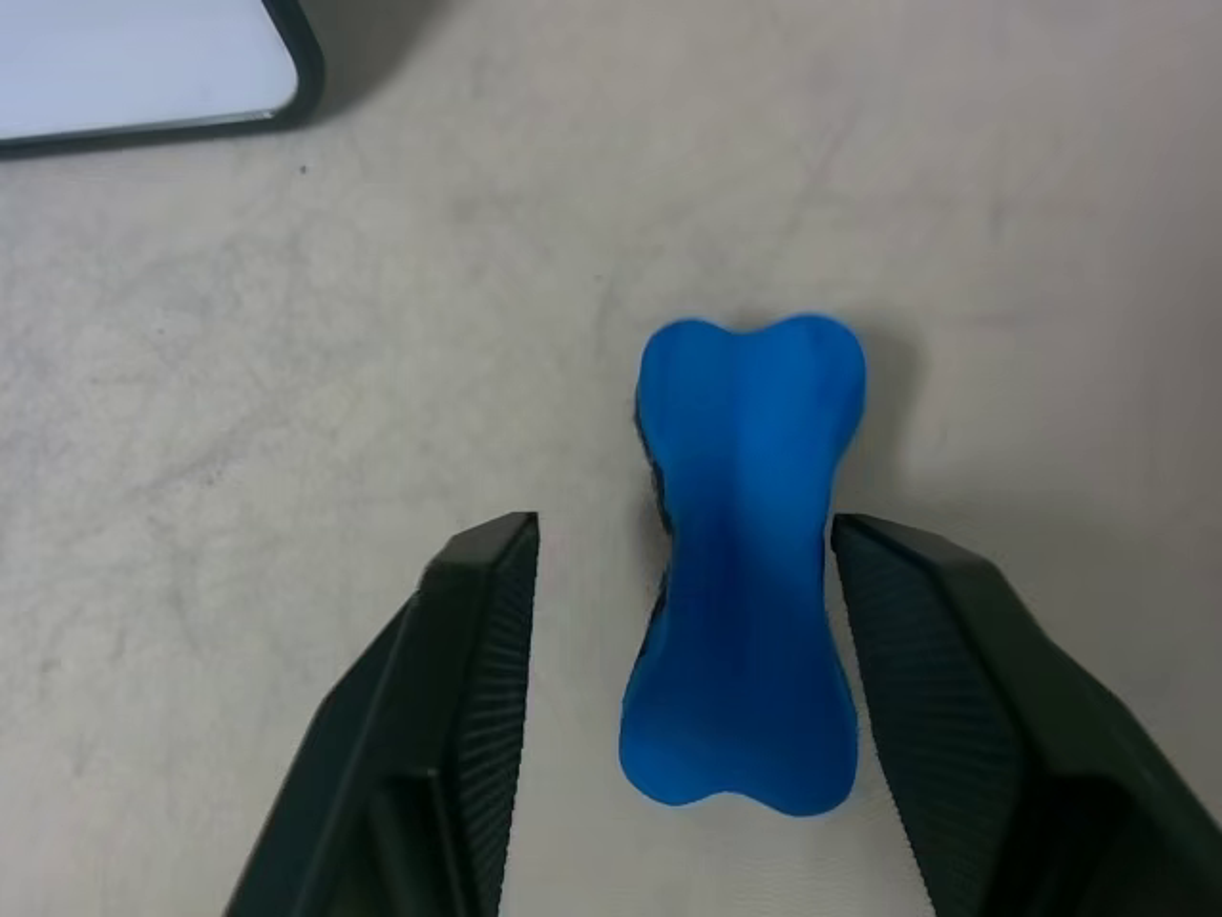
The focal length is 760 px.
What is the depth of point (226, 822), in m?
0.132
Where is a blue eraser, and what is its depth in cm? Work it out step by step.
Position in the image: (736, 698)
Endpoints: (737, 792), (749, 334)
Apparent size = √((749 - 737)² + (792 - 334)²) = 458 px
Real size ≈ 6.4 cm
Distance from the camera = focal length · real size / apparent size = 760 · 6.4 / 458 = 10.6 cm
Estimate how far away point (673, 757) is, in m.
0.099
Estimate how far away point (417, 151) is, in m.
0.143
